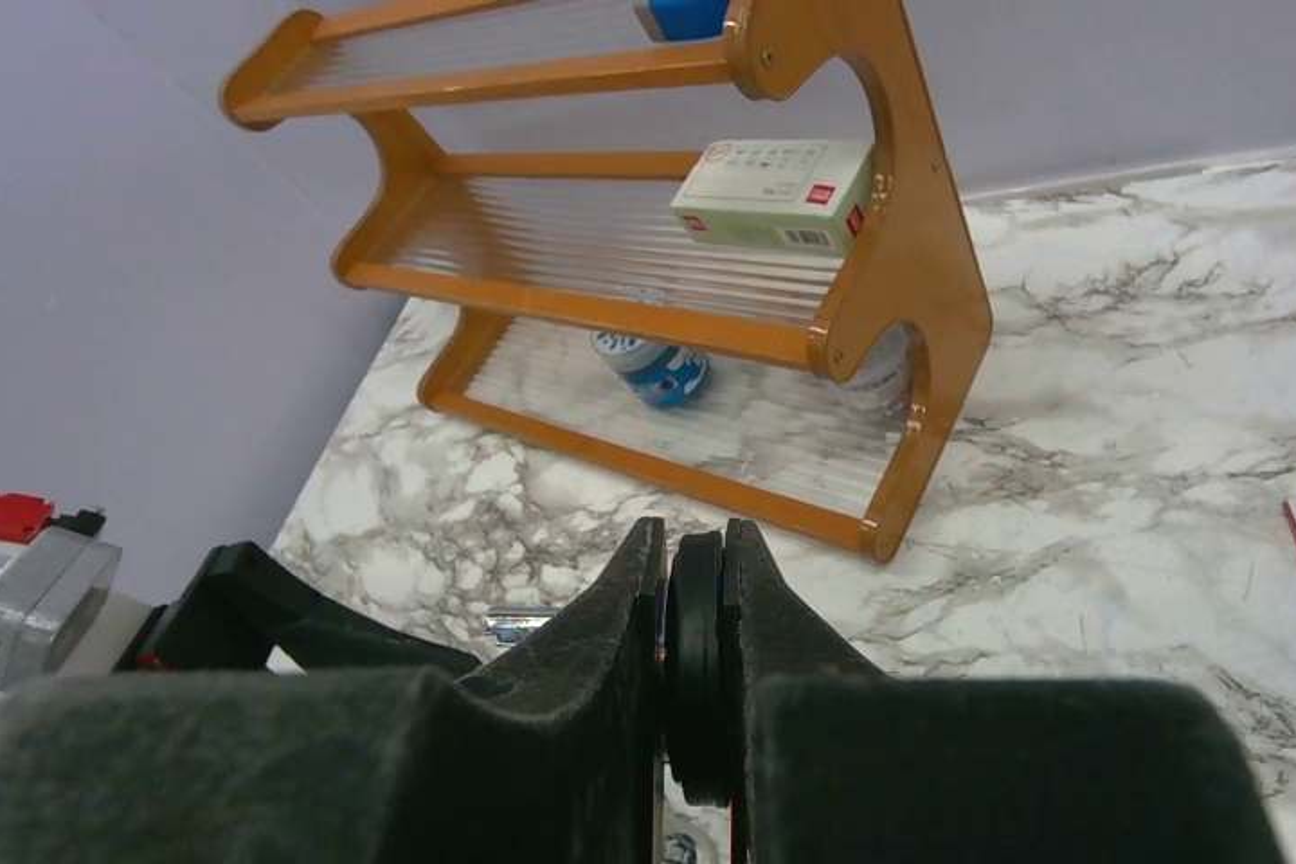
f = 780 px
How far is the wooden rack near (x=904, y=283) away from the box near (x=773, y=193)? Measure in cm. about 8.4 cm
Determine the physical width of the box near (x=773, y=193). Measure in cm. about 6.1 cm
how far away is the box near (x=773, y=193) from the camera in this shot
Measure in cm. about 40.8 cm
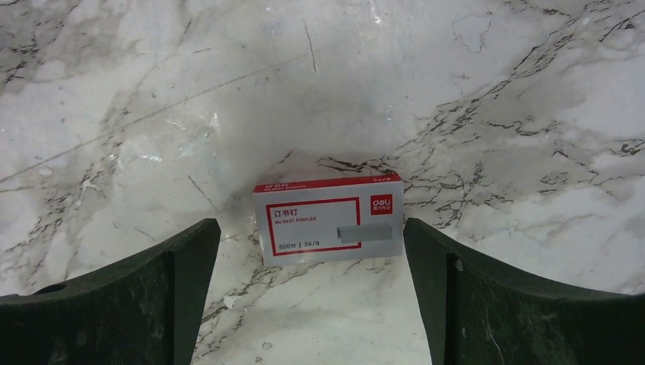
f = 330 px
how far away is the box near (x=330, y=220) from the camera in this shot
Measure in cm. about 15.6 cm
